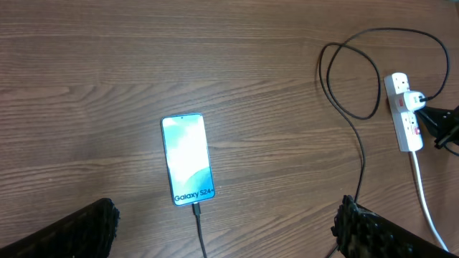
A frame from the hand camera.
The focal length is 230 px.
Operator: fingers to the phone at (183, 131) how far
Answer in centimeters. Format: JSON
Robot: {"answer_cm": 34.0}
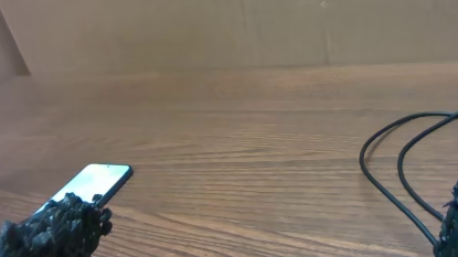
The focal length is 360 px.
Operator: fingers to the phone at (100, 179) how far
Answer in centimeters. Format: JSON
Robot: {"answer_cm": 41.6}
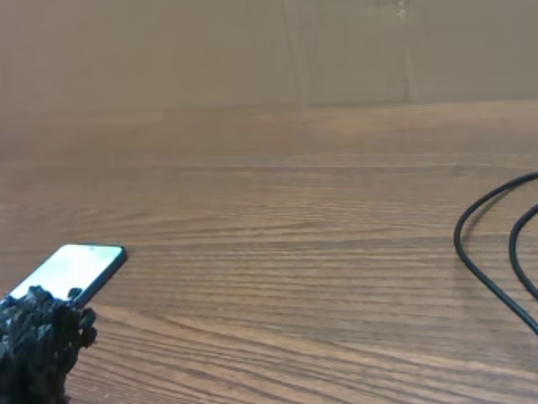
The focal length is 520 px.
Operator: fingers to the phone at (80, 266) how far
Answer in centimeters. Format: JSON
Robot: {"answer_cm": 41.7}
